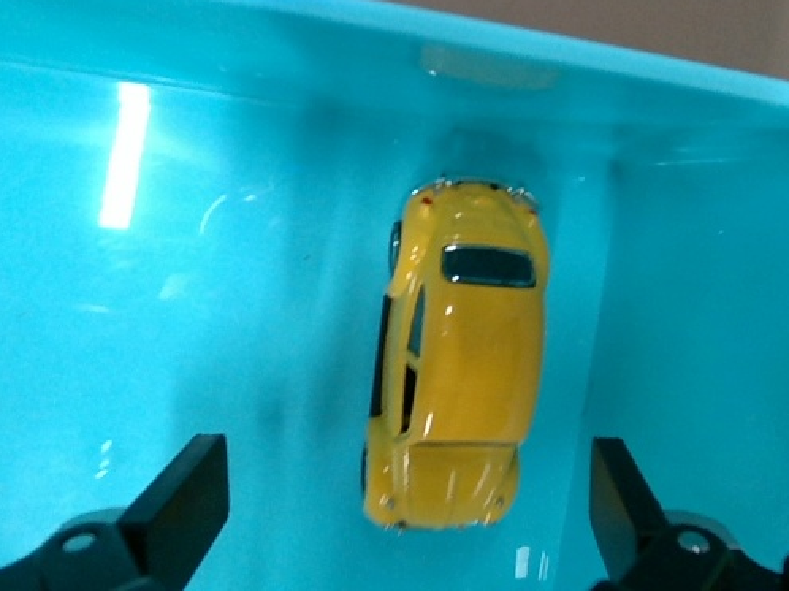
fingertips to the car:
right 12 mm, then up 24 mm, then back 12 mm
